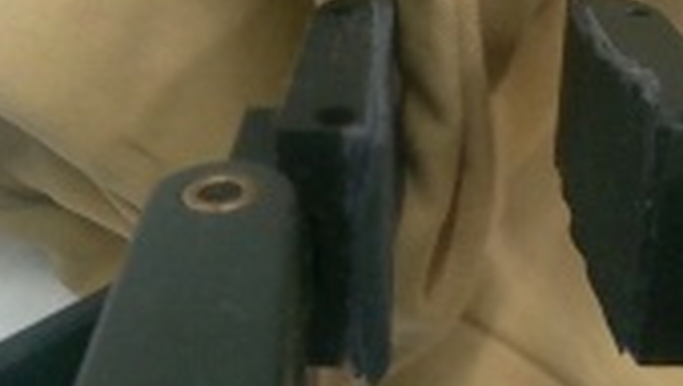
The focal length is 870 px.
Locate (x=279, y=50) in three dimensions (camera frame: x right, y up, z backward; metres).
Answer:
(-0.009, 0.022, -0.134)

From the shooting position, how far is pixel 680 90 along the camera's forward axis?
8.1cm

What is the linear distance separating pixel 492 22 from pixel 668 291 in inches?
1.69

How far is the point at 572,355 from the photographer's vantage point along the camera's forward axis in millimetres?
139

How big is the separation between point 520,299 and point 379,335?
0.204 ft

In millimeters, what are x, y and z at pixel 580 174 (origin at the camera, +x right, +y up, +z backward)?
(27, 2, -95)

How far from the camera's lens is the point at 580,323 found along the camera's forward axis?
0.472ft

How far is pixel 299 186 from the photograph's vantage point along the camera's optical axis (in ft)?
0.264

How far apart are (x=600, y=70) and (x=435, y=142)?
0.021 metres

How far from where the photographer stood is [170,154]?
121mm

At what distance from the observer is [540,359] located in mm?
140

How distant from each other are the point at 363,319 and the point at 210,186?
1.9 cm

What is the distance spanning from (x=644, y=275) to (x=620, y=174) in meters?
0.011

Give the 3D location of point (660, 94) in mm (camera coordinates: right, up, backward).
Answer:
(30, 9, -80)

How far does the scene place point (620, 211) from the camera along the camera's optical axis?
0.083m

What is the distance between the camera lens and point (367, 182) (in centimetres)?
7.9

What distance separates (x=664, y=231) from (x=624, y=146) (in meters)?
0.010

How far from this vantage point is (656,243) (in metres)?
0.077
